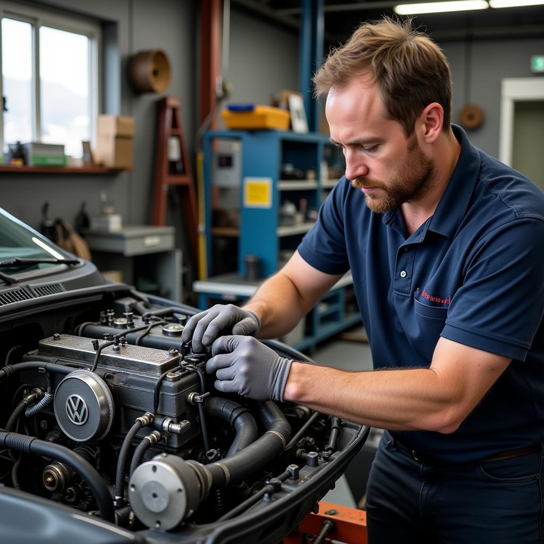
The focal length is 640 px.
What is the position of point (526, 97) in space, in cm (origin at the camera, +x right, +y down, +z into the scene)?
(337, -231, 854)

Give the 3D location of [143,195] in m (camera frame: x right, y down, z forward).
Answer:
(-1.11, -0.66, 5.54)

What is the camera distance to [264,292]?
1.81 metres

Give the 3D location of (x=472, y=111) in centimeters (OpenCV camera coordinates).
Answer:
(270, -217, 870)

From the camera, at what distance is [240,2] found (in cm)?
663

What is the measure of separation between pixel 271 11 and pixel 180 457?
6785 mm

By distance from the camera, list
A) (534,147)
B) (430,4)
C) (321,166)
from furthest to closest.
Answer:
1. (534,147)
2. (430,4)
3. (321,166)

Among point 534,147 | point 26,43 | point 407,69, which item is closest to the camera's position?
point 407,69

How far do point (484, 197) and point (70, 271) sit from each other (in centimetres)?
115

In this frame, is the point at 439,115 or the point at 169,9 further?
the point at 169,9

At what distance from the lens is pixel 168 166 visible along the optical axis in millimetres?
5555

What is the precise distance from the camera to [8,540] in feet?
3.36

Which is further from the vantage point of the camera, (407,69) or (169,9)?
(169,9)

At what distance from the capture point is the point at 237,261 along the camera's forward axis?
19.1 feet

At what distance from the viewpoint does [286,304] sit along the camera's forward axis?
5.91 feet

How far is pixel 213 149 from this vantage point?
17.6 ft

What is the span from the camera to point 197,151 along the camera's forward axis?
20.1 ft

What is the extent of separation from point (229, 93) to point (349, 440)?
521 centimetres

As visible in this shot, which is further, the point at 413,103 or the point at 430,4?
the point at 430,4

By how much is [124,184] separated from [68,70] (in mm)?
967

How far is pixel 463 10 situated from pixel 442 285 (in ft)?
22.5

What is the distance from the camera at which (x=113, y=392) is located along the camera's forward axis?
1.34 meters

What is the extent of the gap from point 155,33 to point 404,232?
466 cm
